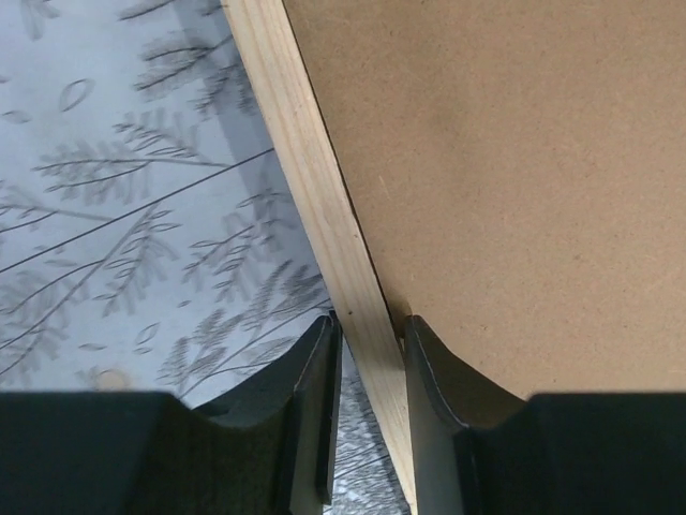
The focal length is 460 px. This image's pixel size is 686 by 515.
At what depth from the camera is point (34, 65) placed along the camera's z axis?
0.138 metres

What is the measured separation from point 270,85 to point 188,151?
35mm

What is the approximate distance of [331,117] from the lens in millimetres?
142

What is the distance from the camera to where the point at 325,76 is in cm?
14.0

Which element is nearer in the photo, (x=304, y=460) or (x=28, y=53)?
(x=304, y=460)

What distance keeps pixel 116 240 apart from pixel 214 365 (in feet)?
0.169

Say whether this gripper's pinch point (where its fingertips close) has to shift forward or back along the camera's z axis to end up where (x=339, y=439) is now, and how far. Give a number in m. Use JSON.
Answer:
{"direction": "forward", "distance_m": 0.021}

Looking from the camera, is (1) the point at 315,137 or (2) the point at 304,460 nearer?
(2) the point at 304,460

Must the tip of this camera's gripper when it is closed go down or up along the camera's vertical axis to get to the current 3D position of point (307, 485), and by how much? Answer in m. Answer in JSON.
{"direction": "down", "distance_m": 0.017}

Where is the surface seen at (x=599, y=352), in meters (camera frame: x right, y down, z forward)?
(0.091, 0.034, 0.155)

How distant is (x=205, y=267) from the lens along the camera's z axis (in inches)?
6.05

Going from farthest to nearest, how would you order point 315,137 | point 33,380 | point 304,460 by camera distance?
1. point 33,380
2. point 315,137
3. point 304,460

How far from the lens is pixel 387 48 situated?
13.8 cm

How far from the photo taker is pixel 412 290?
0.152 m

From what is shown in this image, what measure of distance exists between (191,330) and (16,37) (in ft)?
0.321

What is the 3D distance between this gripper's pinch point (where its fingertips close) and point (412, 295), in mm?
16

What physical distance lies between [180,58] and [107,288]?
2.95 inches

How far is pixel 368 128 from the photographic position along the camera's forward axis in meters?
0.142

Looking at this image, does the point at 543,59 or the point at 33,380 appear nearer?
the point at 543,59

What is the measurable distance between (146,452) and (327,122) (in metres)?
0.123

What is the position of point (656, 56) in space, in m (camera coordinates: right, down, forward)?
(0.099, -0.063, 0.137)

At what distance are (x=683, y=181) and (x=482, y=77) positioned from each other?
0.077m

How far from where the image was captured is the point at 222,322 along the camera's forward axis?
0.518ft

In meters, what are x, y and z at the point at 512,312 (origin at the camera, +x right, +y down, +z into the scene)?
(0.058, 0.019, 0.153)

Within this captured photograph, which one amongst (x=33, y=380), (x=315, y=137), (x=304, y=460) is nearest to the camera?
(x=304, y=460)

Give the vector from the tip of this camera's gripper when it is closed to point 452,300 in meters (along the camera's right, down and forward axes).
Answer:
(0.027, -0.006, 0.003)

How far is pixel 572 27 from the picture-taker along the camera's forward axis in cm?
13.5
